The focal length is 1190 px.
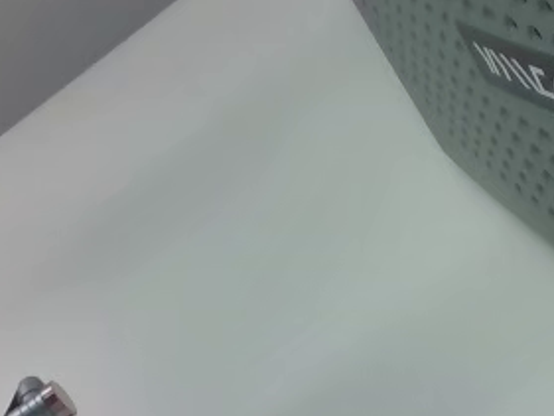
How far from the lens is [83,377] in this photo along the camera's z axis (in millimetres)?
503

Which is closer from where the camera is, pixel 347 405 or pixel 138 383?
pixel 347 405

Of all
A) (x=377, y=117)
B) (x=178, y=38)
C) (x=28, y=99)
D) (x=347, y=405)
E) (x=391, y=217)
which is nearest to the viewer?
(x=347, y=405)

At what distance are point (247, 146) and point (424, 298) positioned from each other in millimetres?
171

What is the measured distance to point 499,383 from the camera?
0.378m

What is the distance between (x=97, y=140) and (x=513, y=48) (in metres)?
0.386

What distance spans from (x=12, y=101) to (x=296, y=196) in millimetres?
379

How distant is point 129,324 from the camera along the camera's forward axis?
1.685 ft

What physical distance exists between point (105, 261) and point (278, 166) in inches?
3.69

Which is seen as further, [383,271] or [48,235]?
[48,235]

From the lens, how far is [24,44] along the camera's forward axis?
82.7 cm

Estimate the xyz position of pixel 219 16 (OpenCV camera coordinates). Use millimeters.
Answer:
(-32, -109, 694)

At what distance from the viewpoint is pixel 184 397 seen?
0.458 m

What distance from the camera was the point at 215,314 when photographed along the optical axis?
1.596 ft

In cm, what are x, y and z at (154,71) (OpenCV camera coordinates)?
(-6.8, -7.6, 68.3)

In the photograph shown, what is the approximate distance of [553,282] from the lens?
1.306 feet

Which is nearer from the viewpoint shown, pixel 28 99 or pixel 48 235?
pixel 48 235

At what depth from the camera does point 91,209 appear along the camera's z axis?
60.6 cm

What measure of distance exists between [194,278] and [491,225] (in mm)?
140

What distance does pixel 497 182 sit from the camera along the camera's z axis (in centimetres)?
40.2

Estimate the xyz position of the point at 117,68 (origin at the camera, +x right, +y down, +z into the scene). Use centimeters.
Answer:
(-9.3, -8.1, 71.4)

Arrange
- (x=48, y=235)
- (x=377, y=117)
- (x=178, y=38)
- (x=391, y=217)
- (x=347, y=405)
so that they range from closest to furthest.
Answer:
(x=347, y=405) → (x=391, y=217) → (x=377, y=117) → (x=48, y=235) → (x=178, y=38)

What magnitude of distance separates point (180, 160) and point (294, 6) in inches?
4.63
